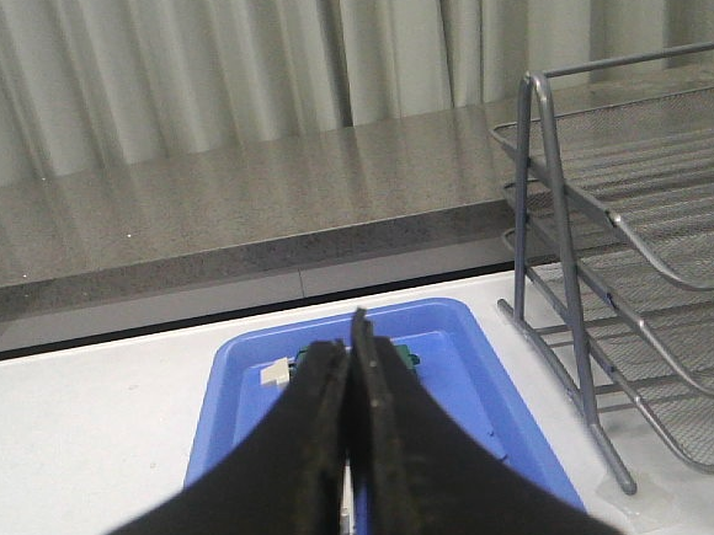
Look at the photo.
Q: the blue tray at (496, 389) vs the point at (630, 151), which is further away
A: point at (630, 151)
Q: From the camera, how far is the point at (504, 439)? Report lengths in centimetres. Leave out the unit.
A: 47.5
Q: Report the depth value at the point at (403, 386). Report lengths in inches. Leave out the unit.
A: 3.8
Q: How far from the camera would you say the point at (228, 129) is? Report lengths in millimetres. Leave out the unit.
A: 1336
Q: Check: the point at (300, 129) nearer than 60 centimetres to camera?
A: no
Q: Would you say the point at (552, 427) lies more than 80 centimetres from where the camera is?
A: no
